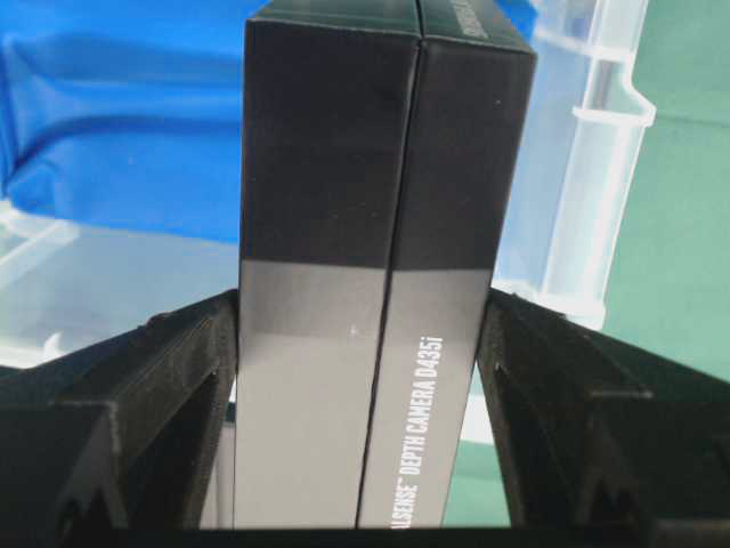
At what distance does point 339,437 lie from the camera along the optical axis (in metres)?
0.161

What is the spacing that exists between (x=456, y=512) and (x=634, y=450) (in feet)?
1.454

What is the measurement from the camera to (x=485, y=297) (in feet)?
0.470

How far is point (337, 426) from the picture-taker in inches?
6.28

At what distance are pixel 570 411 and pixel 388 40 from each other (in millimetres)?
60

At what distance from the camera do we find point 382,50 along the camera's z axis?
4.37 inches

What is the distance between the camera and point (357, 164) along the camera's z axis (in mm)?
123

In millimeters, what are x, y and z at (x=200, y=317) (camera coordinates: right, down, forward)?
(-28, 6, 130)

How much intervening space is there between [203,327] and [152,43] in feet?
0.985

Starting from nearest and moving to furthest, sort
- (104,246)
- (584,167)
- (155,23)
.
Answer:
1. (584,167)
2. (155,23)
3. (104,246)

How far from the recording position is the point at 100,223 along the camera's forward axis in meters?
0.424

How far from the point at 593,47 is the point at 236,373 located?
16.8cm

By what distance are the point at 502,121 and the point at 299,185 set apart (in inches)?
1.38

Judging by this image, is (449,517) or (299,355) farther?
(449,517)

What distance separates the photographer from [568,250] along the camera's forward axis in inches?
10.43

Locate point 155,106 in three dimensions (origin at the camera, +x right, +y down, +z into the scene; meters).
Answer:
(-0.111, -0.094, 0.397)

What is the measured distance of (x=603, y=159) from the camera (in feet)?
0.829

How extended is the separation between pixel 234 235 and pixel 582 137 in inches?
8.75

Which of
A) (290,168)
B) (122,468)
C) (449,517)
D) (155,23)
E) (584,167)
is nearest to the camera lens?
(122,468)

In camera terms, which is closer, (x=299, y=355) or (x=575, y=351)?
(x=575, y=351)

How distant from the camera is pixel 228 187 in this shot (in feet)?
1.333

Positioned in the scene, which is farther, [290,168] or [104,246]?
[104,246]

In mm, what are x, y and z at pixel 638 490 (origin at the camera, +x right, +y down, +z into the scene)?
(30, 22, 80)
